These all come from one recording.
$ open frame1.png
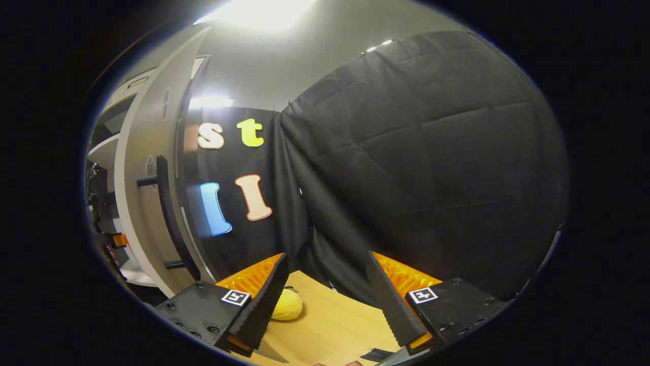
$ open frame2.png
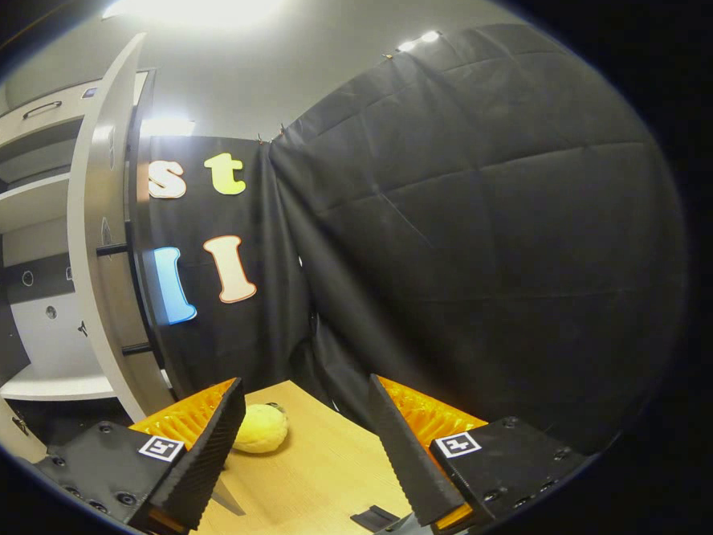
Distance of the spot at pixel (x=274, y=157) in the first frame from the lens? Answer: 115.3 cm.
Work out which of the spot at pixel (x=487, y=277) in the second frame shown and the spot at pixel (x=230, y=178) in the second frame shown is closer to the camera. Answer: The spot at pixel (x=487, y=277) in the second frame shown.
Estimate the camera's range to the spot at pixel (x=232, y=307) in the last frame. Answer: 92.9 cm.
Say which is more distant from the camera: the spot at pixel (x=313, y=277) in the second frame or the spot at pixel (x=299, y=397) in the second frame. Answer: The spot at pixel (x=313, y=277) in the second frame.
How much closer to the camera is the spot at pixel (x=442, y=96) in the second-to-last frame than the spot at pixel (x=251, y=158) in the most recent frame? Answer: 81.1 cm.
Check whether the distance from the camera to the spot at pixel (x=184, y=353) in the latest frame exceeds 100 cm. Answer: No.
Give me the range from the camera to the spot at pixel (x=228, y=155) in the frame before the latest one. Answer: 87.6 cm.
